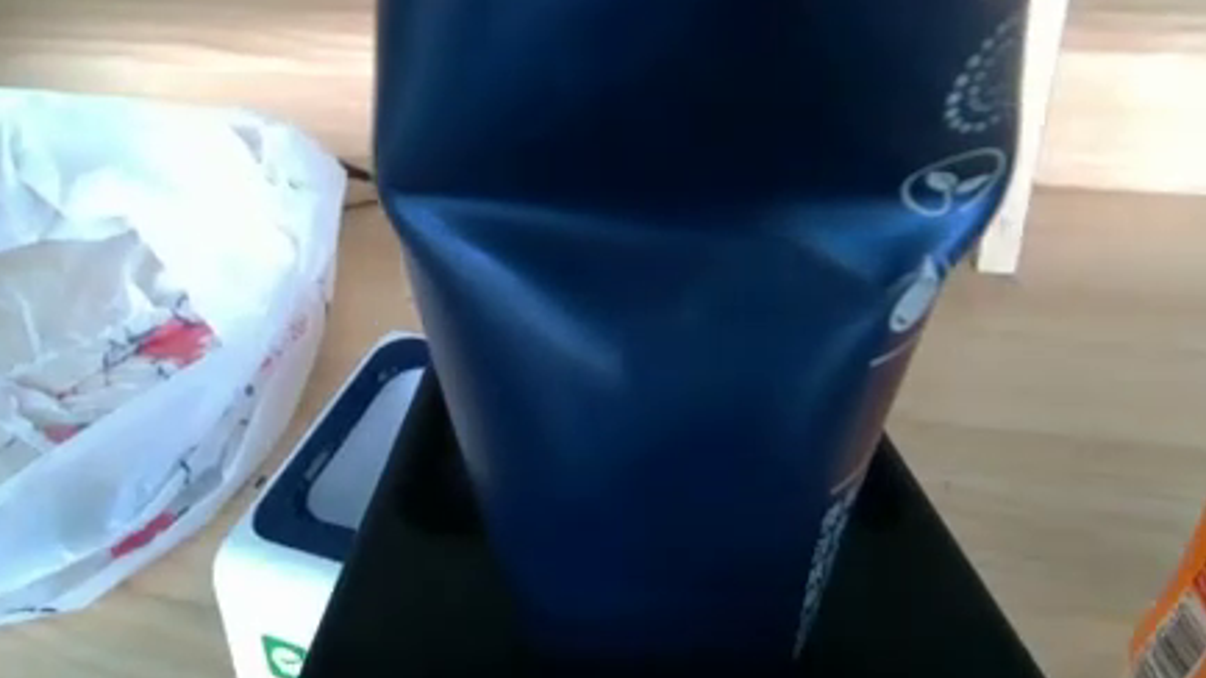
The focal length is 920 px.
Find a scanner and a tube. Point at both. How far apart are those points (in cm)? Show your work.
Scanner: pixel (320, 529), depth ≈ 26.3 cm
Tube: pixel (696, 209), depth ≈ 5.0 cm
Offset in the image plane ≈ 10.4 cm
Depth offset = 26.3 − 5.0 = 21.3 cm
Distance = √(offset in the image plane² + depth offset²) = √(10.4² + 21.3²) = 23.7 cm
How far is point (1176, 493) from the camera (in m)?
0.326
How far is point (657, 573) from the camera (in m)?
0.062
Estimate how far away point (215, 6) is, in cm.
63.1
